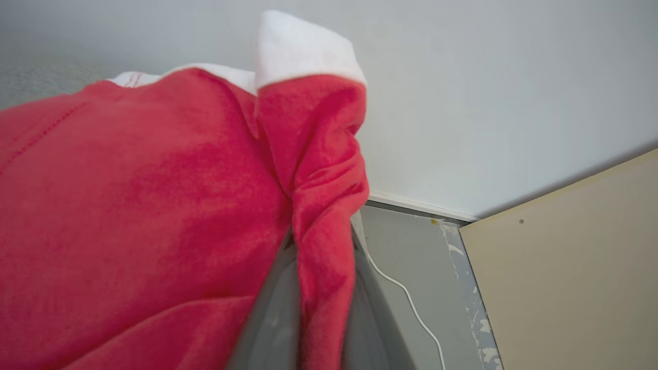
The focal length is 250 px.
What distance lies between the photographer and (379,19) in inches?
11.86

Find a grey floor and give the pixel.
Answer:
(411,257)

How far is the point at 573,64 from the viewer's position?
0.364 m

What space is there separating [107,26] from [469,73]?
0.477 m

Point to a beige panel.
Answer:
[576,267]

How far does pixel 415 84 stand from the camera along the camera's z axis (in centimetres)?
37.8

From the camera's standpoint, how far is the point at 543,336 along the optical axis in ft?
2.222

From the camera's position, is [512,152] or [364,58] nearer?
[364,58]

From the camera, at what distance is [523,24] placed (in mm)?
312

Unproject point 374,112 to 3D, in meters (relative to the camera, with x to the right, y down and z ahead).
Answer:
(0.075, -0.154, 0.417)

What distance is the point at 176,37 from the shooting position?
0.978 feet

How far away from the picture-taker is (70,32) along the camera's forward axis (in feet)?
0.906

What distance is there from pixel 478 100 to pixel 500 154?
185mm

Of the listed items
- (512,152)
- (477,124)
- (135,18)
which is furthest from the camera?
(512,152)

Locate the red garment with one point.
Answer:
(154,215)

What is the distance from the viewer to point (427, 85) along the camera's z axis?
381 millimetres

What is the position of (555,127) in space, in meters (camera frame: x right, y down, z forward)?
(0.448, -0.153, 0.481)

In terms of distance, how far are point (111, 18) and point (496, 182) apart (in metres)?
0.772

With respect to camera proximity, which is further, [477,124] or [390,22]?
[477,124]

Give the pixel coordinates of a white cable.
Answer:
[411,303]

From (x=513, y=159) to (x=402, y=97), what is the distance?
339mm
